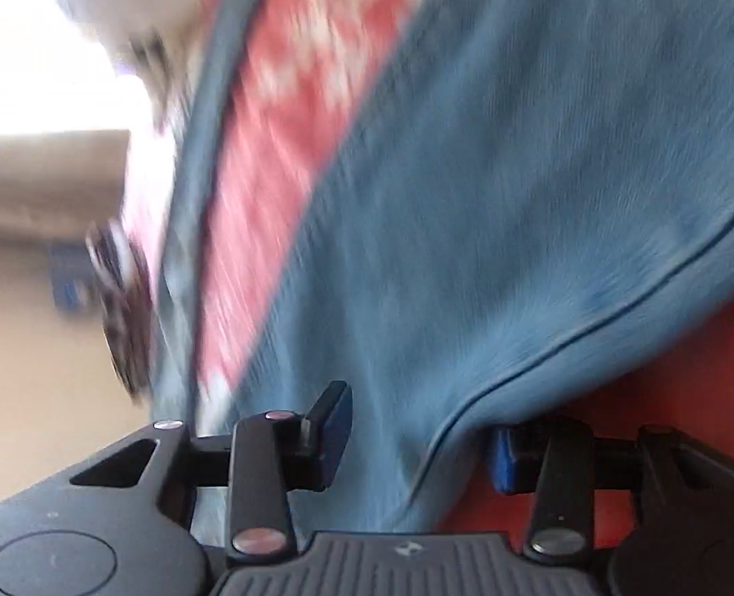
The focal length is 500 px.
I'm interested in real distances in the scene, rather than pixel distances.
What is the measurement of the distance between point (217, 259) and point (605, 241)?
30.7cm

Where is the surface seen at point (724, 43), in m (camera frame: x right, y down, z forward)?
(0.071, -0.052, 0.073)

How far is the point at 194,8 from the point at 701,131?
0.558 m

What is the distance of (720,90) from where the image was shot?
76 millimetres

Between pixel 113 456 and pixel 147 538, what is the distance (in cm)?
2.9

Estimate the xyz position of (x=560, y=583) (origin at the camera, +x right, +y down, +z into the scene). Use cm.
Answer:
(2.1, 3.3, 4.8)

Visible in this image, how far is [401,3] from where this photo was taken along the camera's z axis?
6.27 inches

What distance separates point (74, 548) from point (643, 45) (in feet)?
0.449

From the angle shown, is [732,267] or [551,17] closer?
[732,267]

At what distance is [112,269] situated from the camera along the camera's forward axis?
29.99 inches

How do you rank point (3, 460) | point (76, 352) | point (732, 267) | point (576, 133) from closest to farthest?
point (732, 267)
point (576, 133)
point (3, 460)
point (76, 352)

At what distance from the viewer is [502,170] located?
0.410ft

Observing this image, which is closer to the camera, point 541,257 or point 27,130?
point 541,257

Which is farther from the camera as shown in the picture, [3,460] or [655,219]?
[3,460]

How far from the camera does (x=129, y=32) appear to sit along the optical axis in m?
0.532

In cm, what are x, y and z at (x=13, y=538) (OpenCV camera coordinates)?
(-5.0, 3.3, 5.1)

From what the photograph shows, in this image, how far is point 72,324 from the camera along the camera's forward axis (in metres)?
1.832

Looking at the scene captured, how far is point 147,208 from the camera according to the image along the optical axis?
0.774 meters

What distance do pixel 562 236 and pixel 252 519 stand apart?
0.091 meters

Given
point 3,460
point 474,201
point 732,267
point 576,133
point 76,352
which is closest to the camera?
point 732,267

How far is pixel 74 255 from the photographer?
70.82 inches

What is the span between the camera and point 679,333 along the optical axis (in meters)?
0.088

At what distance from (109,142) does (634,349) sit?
2.045m
